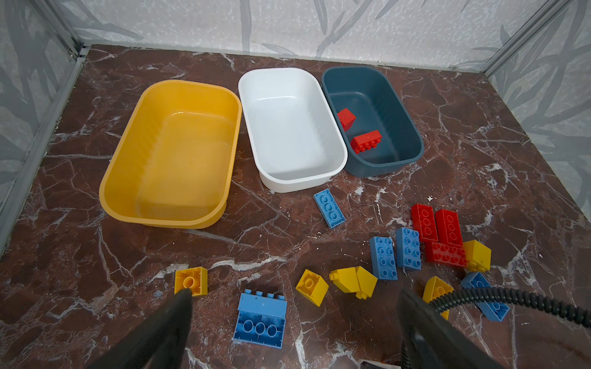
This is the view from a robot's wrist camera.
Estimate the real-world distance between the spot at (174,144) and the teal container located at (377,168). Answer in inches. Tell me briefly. Just about 14.7 inches.
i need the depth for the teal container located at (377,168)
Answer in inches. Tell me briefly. I'd estimate 14.5 inches.
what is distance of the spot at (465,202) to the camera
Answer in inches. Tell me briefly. Maybe 17.6 inches.
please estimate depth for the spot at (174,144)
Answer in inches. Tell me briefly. The depth is 15.1 inches.
